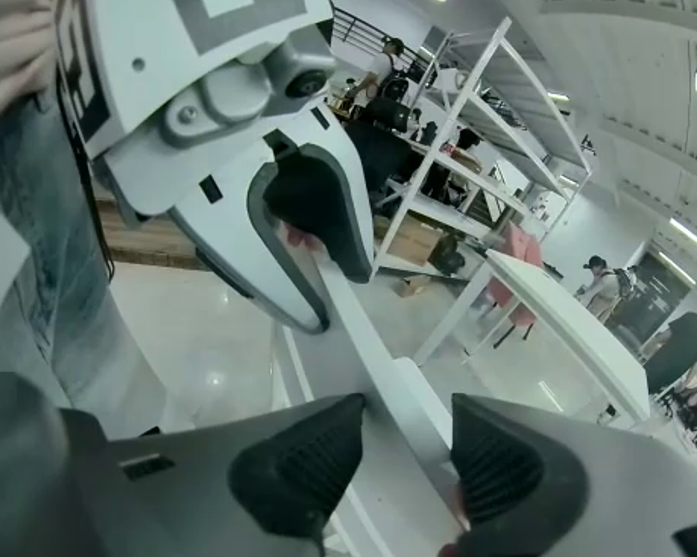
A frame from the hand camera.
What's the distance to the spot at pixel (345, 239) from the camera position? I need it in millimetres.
152 mm
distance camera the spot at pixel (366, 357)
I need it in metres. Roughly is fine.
0.12 m
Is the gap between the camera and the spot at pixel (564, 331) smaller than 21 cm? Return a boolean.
false
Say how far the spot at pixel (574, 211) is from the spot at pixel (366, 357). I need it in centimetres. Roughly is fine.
696 cm
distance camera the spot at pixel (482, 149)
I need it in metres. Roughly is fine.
3.70 m
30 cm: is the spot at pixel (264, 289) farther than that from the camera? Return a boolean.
false
